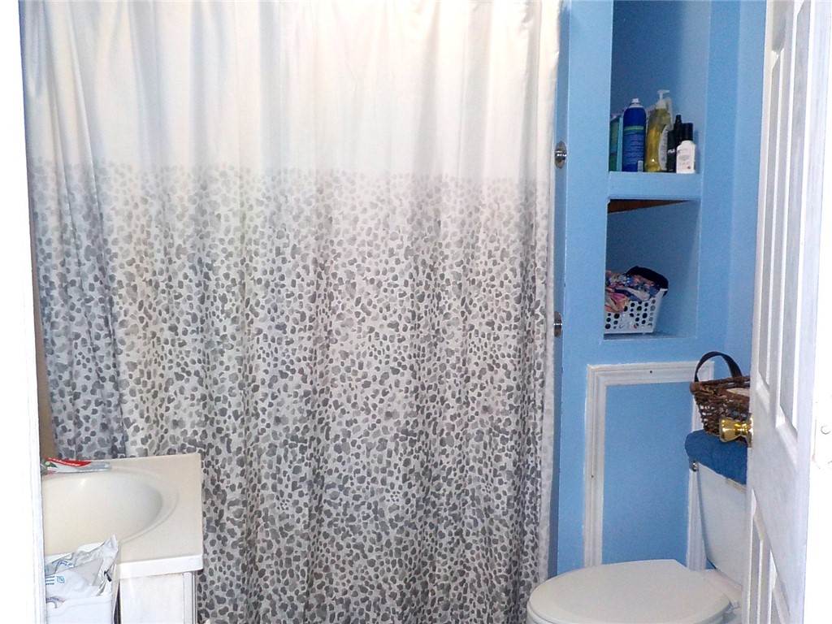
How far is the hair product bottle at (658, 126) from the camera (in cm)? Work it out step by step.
Endpoints: (662, 89), (655, 172)
Real size ≈ 24.2 cm
Size in pixels = sqrt((662 - 655)^2 + (172 - 89)^2) = 83 px
Focal length ≈ 720 px
Distance = focal length * real size / size in pixels = 720 * 24.2 / 83 = 209.9 cm
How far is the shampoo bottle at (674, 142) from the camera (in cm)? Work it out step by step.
Endpoints: (676, 114), (672, 172)
Real size ≈ 17.0 cm
Size in pixels = sqrt((676 - 672)^2 + (172 - 114)^2) = 58 px
Distance = focal length * real size / size in pixels = 720 * 17.0 / 58 = 211.0 cm
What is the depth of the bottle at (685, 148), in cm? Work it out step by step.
Endpoints: (686, 122), (685, 174)
Real size ≈ 14.9 cm
Size in pixels = sqrt((686 - 685)^2 + (174 - 122)^2) = 52 px
Distance = focal length * real size / size in pixels = 720 * 14.9 / 52 = 206.3 cm
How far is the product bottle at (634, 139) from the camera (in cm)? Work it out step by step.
Endpoints: (635, 98), (633, 172)
Real size ≈ 21.1 cm
Size in pixels = sqrt((635 - 633)^2 + (172 - 98)^2) = 74 px
Distance = focal length * real size / size in pixels = 720 * 21.1 / 74 = 205.3 cm
